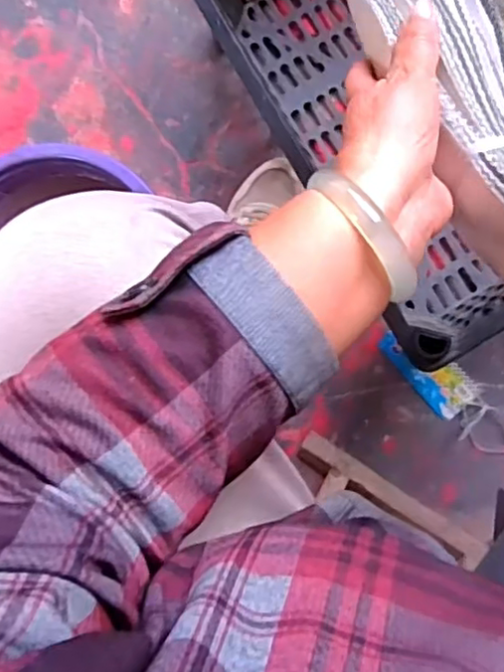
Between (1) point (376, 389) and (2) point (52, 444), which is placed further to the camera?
(1) point (376, 389)

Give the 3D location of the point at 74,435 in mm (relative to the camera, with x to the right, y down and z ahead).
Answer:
(-67, 37, 274)

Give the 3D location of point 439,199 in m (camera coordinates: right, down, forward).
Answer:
(0.094, -0.068, 0.305)

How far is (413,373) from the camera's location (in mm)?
758

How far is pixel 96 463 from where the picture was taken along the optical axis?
27.4 centimetres

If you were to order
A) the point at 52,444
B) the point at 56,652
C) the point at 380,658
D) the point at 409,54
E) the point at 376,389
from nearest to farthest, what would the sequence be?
the point at 56,652 < the point at 380,658 < the point at 52,444 < the point at 409,54 < the point at 376,389

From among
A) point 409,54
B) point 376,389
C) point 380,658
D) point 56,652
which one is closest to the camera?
point 56,652

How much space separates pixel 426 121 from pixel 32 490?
232 mm

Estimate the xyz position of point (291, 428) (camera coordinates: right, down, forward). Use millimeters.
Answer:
(53, 109, 807)

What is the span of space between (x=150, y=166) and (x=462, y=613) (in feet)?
2.272

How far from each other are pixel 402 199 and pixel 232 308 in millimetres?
94

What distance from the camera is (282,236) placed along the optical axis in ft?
0.940

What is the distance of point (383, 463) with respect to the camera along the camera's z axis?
77.4cm

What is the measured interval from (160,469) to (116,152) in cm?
64.2

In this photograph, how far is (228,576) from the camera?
255 millimetres

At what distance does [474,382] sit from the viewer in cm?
74.8

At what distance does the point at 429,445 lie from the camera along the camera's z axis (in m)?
0.769

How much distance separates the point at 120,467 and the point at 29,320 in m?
0.095

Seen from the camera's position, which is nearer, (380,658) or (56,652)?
(56,652)

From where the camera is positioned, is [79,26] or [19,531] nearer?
[19,531]

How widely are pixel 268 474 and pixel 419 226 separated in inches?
7.96

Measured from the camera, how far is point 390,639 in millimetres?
232

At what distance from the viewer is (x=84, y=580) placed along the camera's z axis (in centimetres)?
23.7
